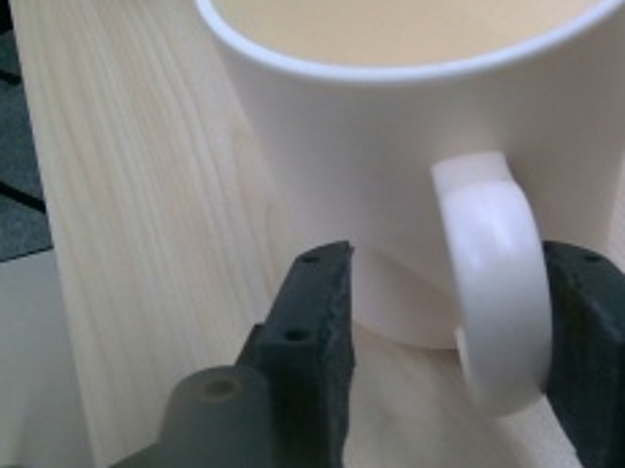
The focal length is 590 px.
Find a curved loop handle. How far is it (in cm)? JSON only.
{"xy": [504, 336], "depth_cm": 8.0}
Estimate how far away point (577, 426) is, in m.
0.08
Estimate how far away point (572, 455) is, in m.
0.13
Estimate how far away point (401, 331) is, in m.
0.15
